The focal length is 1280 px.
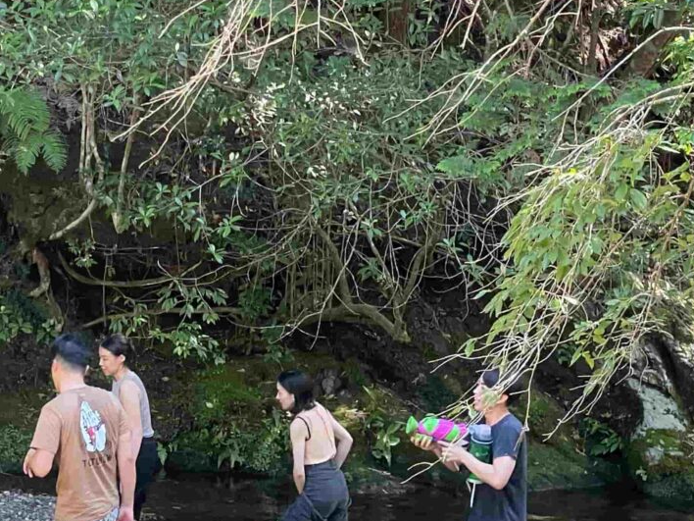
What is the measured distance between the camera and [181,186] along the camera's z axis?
14.0m

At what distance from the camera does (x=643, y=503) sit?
13.9 meters

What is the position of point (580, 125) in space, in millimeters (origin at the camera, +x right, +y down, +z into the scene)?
(1836, -1066, 10320)

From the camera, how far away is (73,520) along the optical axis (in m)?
7.10

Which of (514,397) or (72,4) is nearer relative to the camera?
(72,4)

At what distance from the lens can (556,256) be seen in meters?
4.78

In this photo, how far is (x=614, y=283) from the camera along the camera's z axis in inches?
369

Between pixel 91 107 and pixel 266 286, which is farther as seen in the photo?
pixel 266 286

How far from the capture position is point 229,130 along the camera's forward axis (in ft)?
46.3

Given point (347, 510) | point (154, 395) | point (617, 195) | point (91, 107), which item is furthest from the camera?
point (154, 395)

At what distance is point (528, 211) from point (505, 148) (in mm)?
5708

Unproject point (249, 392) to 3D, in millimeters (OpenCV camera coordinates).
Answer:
(-1137, 1539, 14856)

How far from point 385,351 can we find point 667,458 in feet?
11.7

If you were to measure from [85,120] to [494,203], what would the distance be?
4.70 m

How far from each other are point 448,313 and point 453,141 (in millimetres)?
4209

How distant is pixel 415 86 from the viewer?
41.6ft

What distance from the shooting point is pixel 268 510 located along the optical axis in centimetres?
1272

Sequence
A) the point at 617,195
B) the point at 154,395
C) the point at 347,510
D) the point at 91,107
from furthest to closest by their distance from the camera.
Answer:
the point at 154,395 > the point at 91,107 > the point at 347,510 > the point at 617,195

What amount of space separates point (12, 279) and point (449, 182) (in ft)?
17.6

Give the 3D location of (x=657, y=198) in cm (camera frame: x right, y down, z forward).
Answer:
(129, -26, 547)

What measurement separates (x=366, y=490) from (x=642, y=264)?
693cm

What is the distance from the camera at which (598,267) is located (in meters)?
5.11

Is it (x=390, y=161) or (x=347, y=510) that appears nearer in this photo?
(x=347, y=510)
